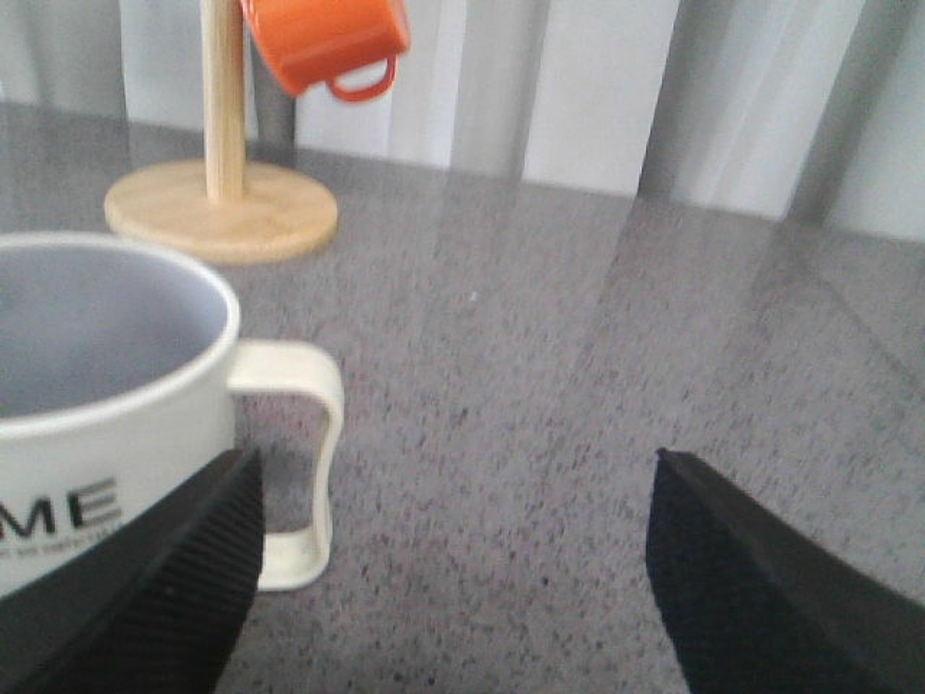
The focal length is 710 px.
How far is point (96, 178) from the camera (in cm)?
45.4
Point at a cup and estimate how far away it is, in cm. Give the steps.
Pixel: (310, 42)
Endpoints: (259, 50), (406, 50)
Size in the image = 406 - 259 = 147 px
True size ≈ 7.5 cm
Depth = focal length × true size / size in the image = 710 × 7.5 / 147 = 36.2 cm
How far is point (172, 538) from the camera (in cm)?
8.4
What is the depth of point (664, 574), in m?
0.111
